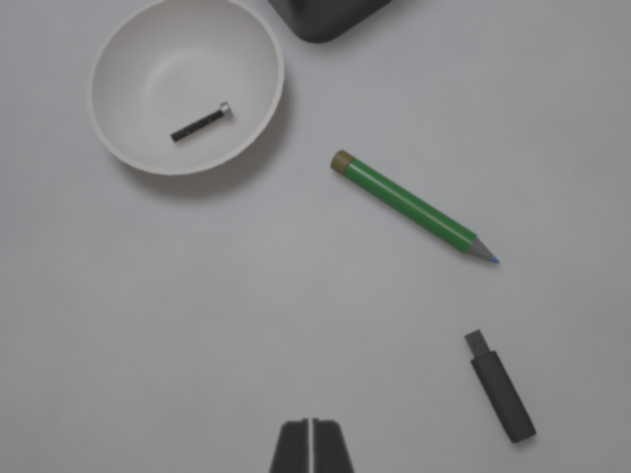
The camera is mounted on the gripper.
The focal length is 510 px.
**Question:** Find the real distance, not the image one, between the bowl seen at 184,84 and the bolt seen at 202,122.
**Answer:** 3.4 centimetres

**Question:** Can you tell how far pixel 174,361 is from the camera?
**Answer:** 27.5 centimetres

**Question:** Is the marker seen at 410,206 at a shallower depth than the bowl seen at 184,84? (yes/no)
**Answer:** yes

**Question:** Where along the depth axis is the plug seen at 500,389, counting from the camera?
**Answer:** 24.3 centimetres

